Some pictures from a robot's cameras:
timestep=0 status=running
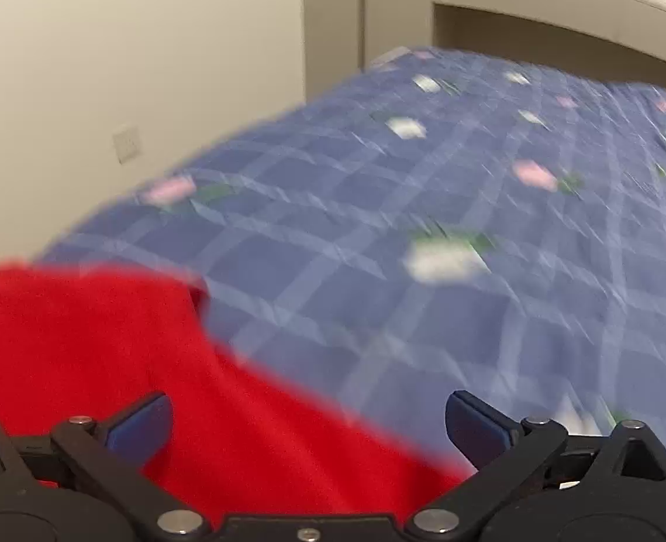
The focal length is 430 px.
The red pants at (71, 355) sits 19 cm from the camera.
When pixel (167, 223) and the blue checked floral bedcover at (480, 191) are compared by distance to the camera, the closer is pixel (167, 223).
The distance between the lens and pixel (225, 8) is 122 cm.
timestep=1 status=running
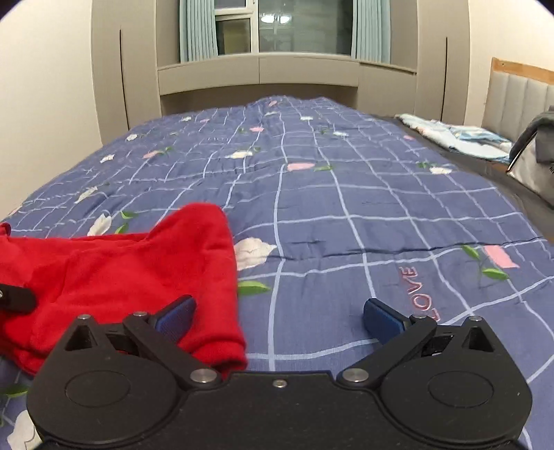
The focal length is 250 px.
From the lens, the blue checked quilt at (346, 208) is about 25 cm away.
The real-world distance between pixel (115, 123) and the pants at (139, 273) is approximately 190 cm.
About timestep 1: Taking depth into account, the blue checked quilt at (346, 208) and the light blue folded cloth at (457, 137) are 93 cm apart.
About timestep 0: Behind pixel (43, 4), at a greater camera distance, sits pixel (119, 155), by 37 cm.
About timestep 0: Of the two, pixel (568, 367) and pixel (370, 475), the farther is pixel (568, 367).
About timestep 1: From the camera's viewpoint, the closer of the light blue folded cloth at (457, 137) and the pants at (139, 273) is the pants.
